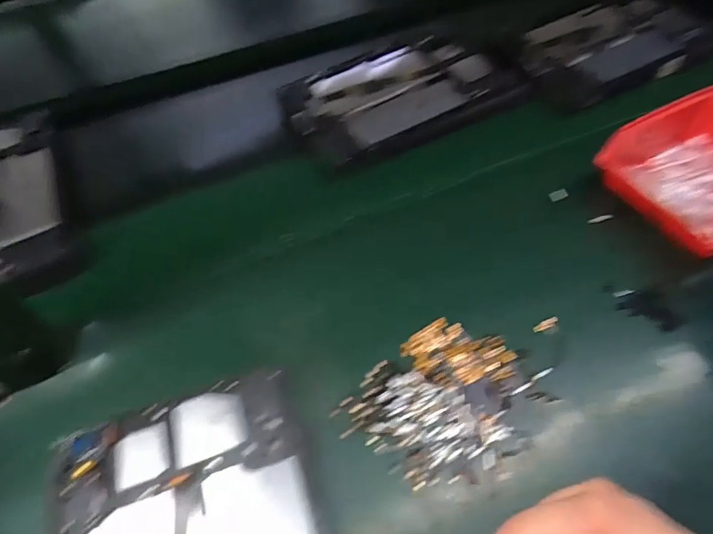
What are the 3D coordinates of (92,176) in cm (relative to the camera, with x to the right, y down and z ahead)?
(-31.3, -10.8, 53.5)

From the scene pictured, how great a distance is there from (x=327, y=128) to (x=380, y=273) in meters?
0.171

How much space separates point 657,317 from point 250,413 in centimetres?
32.5

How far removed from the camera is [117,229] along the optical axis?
15.74 inches

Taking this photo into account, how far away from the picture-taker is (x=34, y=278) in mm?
405

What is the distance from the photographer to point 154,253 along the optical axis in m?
0.410

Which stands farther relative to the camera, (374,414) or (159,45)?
(159,45)

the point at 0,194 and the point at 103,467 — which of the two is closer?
the point at 103,467

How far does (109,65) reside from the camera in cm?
81.4

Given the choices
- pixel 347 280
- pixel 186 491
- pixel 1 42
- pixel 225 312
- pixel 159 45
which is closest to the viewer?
pixel 186 491

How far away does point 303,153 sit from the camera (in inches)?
19.50

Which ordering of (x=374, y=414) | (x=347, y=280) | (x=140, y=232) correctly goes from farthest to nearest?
1. (x=347, y=280)
2. (x=140, y=232)
3. (x=374, y=414)

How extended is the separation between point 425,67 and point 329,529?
18.94 inches

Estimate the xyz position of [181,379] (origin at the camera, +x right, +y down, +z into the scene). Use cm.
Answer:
(-16.4, 10.5, 42.4)

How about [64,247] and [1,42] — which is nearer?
[64,247]

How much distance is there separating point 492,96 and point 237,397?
39.7 cm

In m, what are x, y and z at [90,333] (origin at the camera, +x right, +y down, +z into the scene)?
(-0.215, 0.054, 0.366)

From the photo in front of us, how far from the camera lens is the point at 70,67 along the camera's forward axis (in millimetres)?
782

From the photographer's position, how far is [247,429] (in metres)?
0.304

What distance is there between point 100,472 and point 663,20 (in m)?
0.758

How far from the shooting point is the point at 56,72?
30.19 inches

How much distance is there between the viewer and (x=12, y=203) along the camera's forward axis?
0.461 m

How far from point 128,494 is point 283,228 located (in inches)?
11.44
